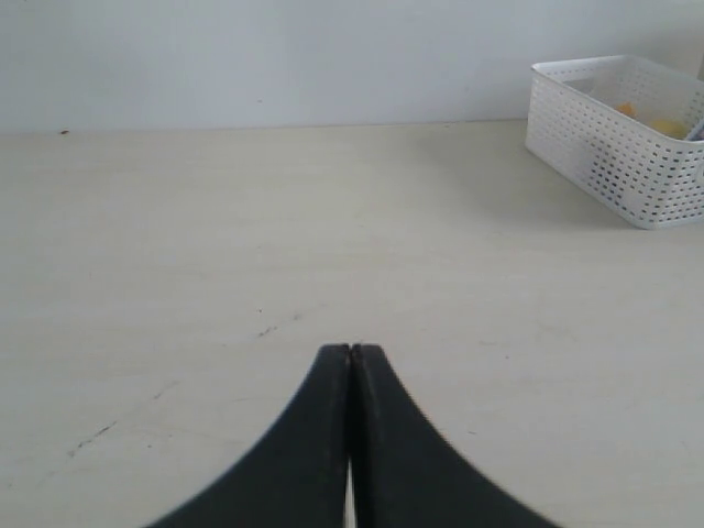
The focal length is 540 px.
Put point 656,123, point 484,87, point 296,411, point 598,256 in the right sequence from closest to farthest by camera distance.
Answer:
point 296,411 < point 598,256 < point 656,123 < point 484,87

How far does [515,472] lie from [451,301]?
139 millimetres

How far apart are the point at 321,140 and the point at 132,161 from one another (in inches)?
8.39

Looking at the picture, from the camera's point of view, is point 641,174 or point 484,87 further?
point 484,87

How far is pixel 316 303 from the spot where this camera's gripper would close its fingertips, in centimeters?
28.6

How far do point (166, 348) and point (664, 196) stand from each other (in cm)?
42.1

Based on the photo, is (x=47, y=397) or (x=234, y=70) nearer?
(x=47, y=397)

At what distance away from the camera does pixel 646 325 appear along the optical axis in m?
0.389

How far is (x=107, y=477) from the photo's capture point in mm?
288

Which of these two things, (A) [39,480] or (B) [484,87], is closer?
(A) [39,480]

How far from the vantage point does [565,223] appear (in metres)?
0.500

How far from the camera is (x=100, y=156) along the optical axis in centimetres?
60.3

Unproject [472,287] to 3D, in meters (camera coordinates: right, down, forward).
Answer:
(0.095, 0.037, 0.421)

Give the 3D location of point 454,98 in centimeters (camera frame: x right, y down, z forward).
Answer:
(13.0, -17.7, 67.7)

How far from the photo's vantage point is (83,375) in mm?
345

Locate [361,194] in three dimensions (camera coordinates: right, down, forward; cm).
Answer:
(1.1, -4.6, 54.2)

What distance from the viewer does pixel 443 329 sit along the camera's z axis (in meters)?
0.382

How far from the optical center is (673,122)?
0.572 meters

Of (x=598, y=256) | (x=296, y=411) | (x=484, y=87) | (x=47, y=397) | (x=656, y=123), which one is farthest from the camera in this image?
(x=484, y=87)

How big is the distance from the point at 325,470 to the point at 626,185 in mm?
501

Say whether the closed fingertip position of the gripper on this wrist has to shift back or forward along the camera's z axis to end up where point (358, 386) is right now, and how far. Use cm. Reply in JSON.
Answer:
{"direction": "back", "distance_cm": 2.4}

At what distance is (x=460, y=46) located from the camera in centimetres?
63.9

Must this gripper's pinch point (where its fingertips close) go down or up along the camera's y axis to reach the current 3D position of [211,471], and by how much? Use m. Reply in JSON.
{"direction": "down", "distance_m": 0.091}

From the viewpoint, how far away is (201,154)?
0.611m

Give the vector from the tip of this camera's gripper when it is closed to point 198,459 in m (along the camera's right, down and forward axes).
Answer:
(-0.084, 0.087, 0.178)

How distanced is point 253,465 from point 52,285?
409mm

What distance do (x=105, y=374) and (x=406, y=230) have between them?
26.6 centimetres
